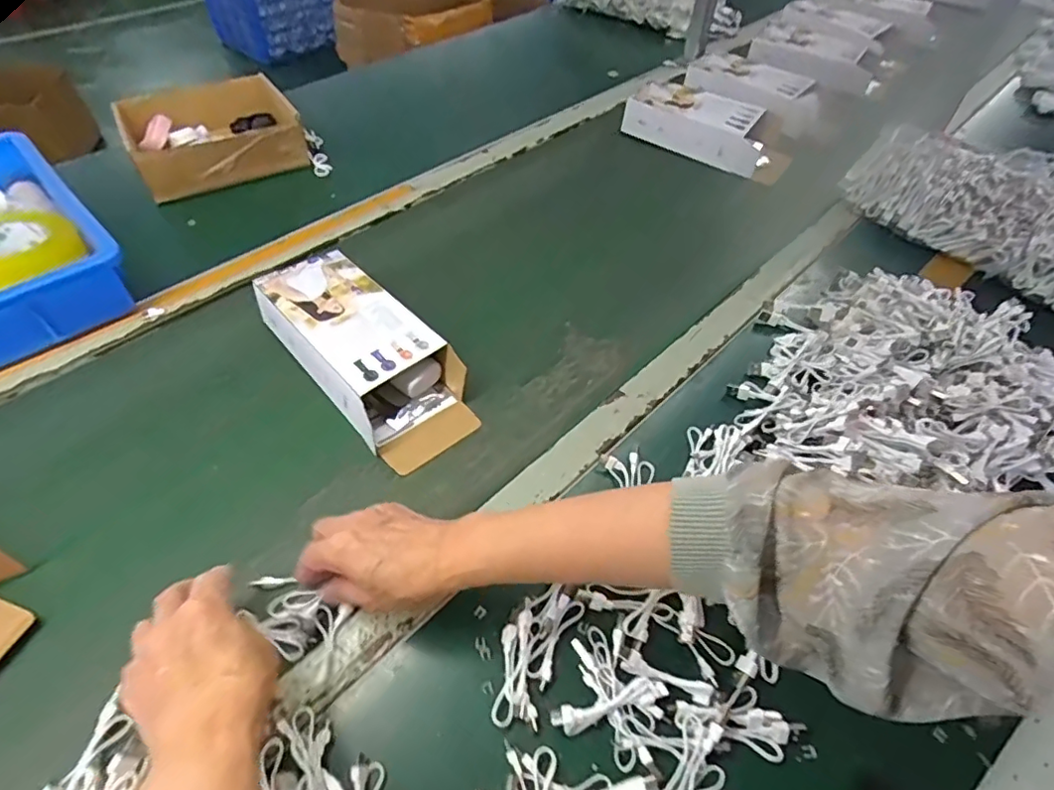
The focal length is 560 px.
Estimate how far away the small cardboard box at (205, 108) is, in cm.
78.5
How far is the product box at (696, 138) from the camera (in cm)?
87.5
